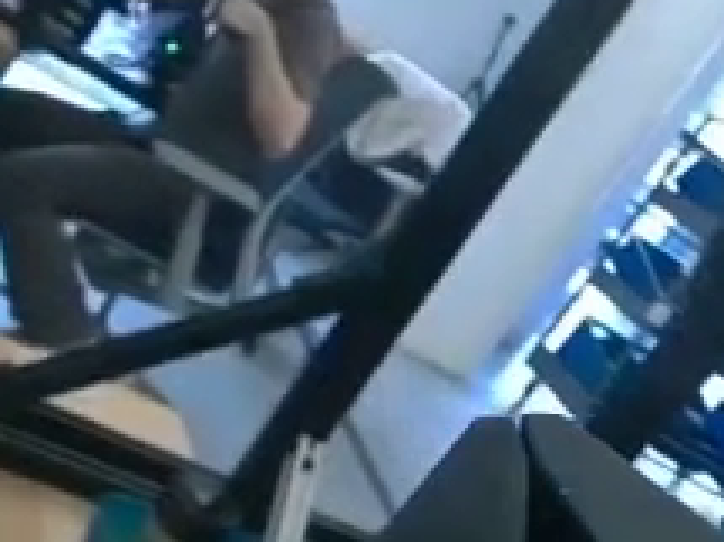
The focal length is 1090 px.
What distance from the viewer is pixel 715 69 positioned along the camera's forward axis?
452.3cm

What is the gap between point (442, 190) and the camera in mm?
736

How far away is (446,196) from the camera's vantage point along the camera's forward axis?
737 mm

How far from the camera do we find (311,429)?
2.570 ft

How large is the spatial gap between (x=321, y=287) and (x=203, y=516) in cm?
19.2

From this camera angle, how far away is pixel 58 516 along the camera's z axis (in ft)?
2.362

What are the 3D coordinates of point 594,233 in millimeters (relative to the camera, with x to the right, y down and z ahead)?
(1003, -158, 4641)

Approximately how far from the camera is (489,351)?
15.493 feet

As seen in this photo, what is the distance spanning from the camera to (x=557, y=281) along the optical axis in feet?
15.351

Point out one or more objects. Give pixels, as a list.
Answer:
- seated person (234, 69)

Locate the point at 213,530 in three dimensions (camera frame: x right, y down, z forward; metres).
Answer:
(-0.081, 0.144, 0.612)

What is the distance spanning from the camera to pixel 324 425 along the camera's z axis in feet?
2.569
